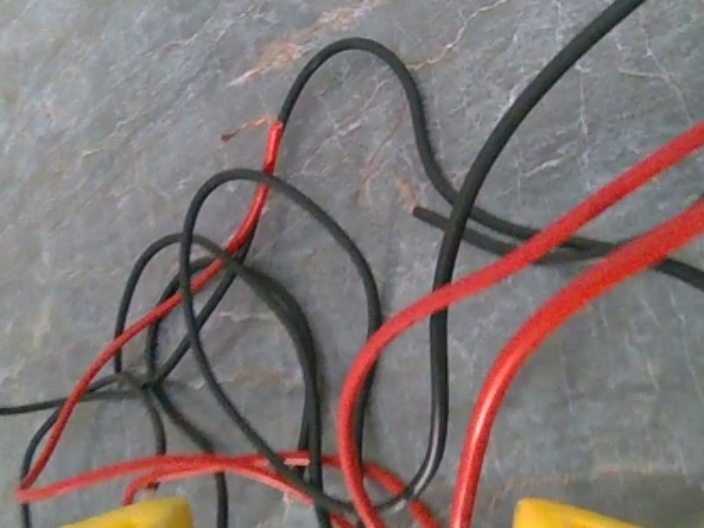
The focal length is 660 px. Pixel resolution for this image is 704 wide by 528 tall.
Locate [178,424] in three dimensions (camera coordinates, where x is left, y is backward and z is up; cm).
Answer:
(5.8, -21.6, -5.3)

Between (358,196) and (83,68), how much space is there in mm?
179

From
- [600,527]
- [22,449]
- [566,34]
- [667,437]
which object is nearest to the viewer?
[600,527]

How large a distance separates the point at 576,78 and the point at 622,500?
0.090 meters

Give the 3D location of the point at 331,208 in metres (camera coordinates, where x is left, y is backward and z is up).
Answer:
(0.006, -0.188, 0.016)

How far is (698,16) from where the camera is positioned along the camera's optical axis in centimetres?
13.3

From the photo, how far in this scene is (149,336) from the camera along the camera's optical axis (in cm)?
23.1

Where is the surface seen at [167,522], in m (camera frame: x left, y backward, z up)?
(0.023, -0.082, -0.032)

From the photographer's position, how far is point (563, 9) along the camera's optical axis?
5.97 inches

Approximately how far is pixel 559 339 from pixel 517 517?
0.058 metres

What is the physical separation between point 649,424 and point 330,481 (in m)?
0.081

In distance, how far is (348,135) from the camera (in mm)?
188

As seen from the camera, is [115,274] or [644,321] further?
[115,274]

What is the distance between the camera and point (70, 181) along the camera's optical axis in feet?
0.947

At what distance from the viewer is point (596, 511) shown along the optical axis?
0.131 m

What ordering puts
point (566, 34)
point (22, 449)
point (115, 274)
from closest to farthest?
point (566, 34)
point (115, 274)
point (22, 449)

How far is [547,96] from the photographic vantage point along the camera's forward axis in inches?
5.94

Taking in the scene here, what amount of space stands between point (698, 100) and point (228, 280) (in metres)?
0.137

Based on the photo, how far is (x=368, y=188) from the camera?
181 millimetres

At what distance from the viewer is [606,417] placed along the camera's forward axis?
0.133 meters

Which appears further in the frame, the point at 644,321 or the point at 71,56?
the point at 71,56

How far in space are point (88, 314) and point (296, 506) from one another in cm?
13.1

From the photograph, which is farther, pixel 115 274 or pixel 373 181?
pixel 115 274
